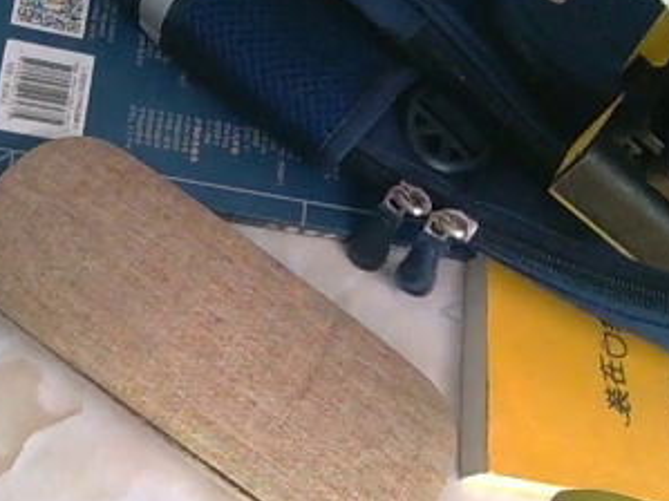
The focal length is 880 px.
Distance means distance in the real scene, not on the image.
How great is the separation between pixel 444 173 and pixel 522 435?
0.089 m

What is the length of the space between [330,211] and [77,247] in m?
0.093

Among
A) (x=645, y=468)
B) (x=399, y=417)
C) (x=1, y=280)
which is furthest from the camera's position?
(x=645, y=468)

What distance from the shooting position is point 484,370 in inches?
11.79

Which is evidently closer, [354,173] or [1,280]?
[1,280]

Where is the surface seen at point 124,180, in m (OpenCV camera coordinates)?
(-0.062, -0.021, 0.254)

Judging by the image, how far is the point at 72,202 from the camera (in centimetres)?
24.8

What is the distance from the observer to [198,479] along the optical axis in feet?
0.882

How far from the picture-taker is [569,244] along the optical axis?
0.955 feet

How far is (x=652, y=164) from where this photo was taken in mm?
216

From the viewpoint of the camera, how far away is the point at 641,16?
0.297m

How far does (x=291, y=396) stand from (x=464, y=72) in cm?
11.2

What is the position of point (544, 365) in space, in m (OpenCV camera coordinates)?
(0.070, 0.038, 0.306)

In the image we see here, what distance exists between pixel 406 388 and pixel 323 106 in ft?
0.291

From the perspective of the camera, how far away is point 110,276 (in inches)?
9.62

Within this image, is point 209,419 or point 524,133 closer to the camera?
point 209,419

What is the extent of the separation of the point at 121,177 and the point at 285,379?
7.6cm

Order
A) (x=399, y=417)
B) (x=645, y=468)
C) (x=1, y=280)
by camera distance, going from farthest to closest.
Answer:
(x=645, y=468) → (x=399, y=417) → (x=1, y=280)

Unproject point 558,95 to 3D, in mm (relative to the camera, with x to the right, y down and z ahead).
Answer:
(69, -49, 282)

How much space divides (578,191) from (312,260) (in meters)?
0.097

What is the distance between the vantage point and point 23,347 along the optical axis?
10.28 inches

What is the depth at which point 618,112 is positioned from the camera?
227 mm

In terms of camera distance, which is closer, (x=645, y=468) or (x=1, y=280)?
(x=1, y=280)
